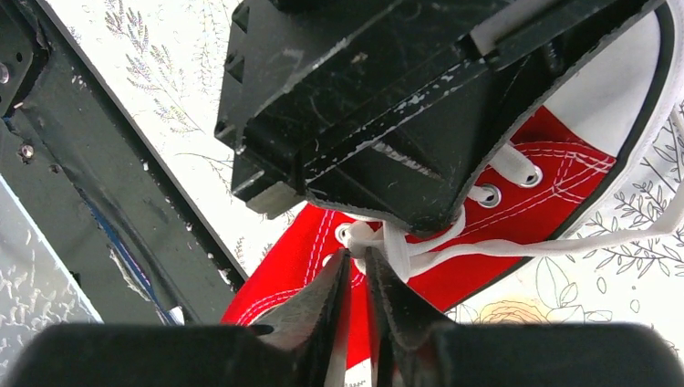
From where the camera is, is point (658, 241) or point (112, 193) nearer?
point (658, 241)

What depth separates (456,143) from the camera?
0.347 feet

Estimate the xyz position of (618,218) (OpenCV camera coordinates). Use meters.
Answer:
(0.117, 0.011, 0.160)

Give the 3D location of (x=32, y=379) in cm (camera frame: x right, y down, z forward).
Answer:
(-2.5, 1.5, 3.2)

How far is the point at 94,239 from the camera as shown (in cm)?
28.7

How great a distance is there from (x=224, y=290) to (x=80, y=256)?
0.128 meters

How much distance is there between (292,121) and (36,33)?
0.999 feet

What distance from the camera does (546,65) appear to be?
0.269 ft

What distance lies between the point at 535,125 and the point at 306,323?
0.337 feet

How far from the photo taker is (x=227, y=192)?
0.784 feet

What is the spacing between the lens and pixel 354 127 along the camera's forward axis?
0.077m

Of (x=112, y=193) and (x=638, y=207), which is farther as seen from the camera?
(x=112, y=193)

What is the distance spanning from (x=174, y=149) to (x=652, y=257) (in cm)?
25.7

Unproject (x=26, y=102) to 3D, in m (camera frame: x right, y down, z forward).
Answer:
(-0.228, -0.066, 0.295)

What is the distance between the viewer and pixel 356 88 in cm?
6.0

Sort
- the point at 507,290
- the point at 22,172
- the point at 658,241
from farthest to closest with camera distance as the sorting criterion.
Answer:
1. the point at 22,172
2. the point at 507,290
3. the point at 658,241

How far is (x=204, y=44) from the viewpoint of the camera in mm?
228

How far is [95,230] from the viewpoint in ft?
0.935

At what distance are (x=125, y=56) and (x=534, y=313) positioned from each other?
0.277m

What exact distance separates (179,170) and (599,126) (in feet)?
0.736

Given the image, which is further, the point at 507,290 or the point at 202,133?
the point at 202,133

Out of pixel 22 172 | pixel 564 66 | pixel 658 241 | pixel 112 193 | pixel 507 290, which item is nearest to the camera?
pixel 564 66

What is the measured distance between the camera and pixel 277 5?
72 millimetres
